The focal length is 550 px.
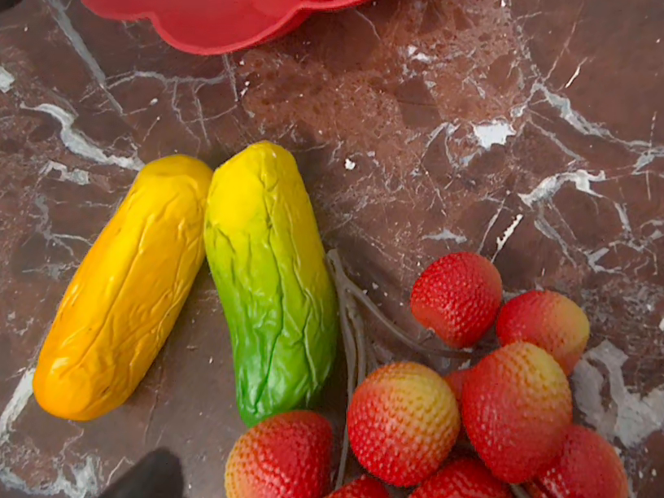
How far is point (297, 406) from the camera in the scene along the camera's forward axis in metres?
0.244

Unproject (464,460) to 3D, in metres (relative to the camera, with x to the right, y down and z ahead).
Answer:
(0.046, 0.066, 0.194)

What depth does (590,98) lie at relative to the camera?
0.851 ft

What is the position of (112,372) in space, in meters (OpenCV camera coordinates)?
(-0.093, 0.048, 0.283)

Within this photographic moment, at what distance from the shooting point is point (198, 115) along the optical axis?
346mm

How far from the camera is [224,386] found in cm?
29.2

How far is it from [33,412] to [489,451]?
0.243m

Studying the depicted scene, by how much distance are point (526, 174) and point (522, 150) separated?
0.012 metres

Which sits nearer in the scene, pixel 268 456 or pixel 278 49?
pixel 268 456

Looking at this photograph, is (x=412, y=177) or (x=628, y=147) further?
(x=412, y=177)

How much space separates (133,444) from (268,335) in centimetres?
9.9

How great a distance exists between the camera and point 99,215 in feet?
1.148

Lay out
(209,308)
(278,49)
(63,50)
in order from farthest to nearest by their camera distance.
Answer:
(63,50) > (278,49) > (209,308)

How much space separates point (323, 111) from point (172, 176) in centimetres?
8.6

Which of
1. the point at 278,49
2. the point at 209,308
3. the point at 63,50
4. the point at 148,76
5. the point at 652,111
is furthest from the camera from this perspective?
the point at 63,50

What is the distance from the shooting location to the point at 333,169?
30.3 centimetres

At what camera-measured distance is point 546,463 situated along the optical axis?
177mm

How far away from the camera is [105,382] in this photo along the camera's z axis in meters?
0.281

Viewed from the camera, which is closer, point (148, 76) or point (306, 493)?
point (306, 493)

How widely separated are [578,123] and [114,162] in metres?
0.269

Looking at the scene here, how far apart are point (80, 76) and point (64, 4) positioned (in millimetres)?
68

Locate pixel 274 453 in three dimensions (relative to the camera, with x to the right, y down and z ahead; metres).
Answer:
(-0.017, 0.067, 0.219)

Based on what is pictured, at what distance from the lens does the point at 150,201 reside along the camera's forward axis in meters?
0.280
